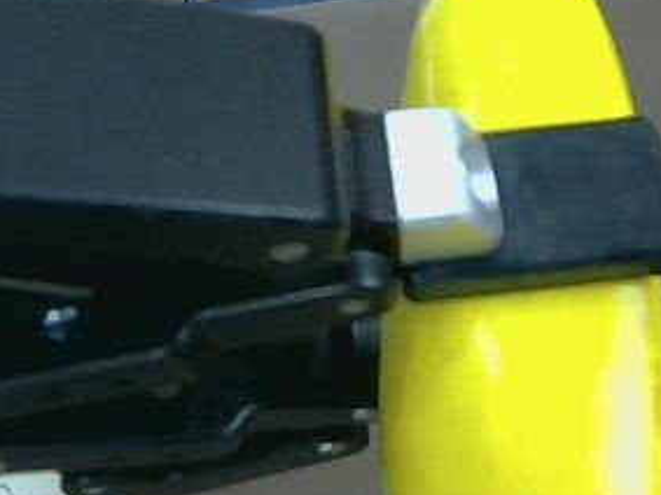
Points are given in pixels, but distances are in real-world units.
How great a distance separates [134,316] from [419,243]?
35 millimetres

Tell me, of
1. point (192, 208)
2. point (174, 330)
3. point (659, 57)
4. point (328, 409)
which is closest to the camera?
point (192, 208)

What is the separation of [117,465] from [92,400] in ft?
0.06

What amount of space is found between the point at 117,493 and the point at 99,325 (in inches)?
2.41

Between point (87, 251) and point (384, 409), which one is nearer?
point (87, 251)

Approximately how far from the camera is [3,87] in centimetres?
11.2

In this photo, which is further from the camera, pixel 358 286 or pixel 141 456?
pixel 141 456

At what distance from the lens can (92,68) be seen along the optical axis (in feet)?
0.38

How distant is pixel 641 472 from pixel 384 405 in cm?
3.5

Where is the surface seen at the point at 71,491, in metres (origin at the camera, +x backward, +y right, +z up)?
(-0.186, -0.042, -0.040)

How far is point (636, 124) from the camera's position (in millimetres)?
138

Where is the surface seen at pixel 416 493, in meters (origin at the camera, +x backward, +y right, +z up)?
(-0.138, 0.011, -0.030)

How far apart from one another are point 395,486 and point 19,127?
0.07 metres

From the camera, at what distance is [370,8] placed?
0.53 metres

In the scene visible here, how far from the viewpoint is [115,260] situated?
0.12 m

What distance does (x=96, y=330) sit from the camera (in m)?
0.14

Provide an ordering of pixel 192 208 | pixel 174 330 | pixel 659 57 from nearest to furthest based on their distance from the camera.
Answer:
pixel 192 208, pixel 174 330, pixel 659 57

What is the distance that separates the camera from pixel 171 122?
116mm

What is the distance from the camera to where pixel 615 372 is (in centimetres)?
13.2

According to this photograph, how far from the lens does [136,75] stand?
11.6 cm

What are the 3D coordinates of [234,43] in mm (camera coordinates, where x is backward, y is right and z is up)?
(-121, -11, 23)

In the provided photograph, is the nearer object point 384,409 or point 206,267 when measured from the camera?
point 206,267

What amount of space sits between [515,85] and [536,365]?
0.04 m
